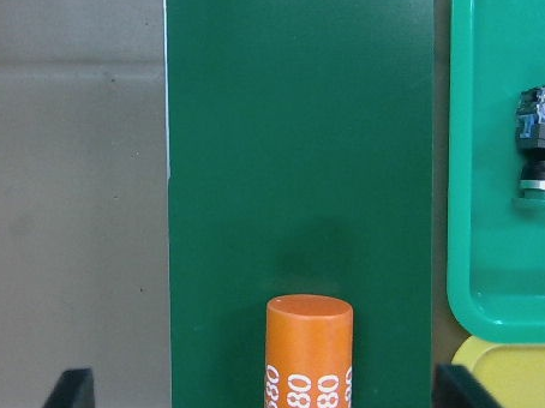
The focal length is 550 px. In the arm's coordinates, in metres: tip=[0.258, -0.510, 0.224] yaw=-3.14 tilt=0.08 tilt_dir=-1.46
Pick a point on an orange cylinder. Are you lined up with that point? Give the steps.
Orange cylinder: at (309, 328)
Where the gripper would land: (245, 278)
Error right in the picture ~ 0.029 m
Error up in the picture ~ -0.016 m
Picture right, in the arm's axes = (cos(yaw), sin(yaw)) = (cos(-3.14), sin(-3.14)) = (-1.000, -0.002)
Picture up, in the arm's axes = (-sin(yaw), cos(yaw)) = (0.002, -1.000)
Move = error right * picture right + error up * picture up = 0.029 * (-1.000, -0.002) + (-0.016) * (0.002, -1.000) = (-0.029, 0.016) m
New position = tip + move = (0.258, -0.510) + (-0.029, 0.016) = (0.229, -0.494) m
Length of the move = sqrt((-0.029)**2 + 0.016**2) = 0.033 m
Lined up (within 0.02 m)? 0.033 >= 0.02, so no
